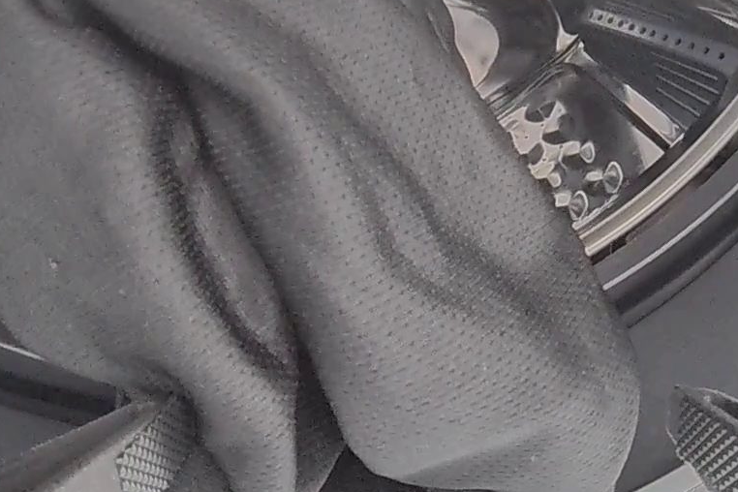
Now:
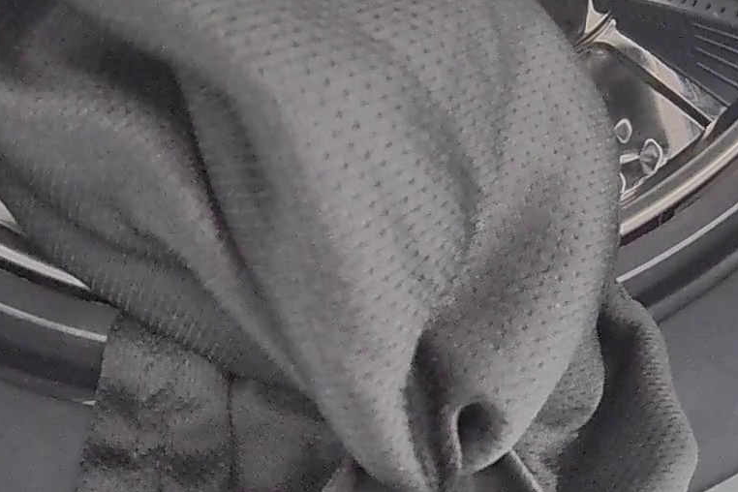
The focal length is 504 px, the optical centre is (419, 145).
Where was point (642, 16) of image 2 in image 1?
[607, 43]
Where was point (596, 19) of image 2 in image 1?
[565, 41]
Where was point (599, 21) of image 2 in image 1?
[569, 43]
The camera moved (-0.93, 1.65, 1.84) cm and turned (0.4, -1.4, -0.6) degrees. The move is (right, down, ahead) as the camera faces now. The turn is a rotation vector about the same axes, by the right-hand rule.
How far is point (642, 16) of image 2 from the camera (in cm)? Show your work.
In image 1: (607, 43)
Lens distortion: too large to triangulate
Depth ≈ 30.2 cm
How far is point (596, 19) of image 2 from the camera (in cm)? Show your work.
In image 1: (565, 41)
Lens distortion: too large to triangulate
Depth ≈ 36.1 cm
